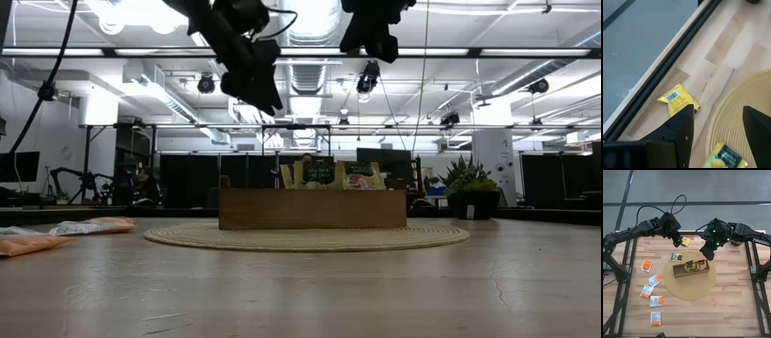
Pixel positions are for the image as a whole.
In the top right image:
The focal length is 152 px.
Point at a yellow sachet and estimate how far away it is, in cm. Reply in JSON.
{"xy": [677, 99], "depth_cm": 31.6}
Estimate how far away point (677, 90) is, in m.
0.33
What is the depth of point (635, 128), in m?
0.30
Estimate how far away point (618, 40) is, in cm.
135.5
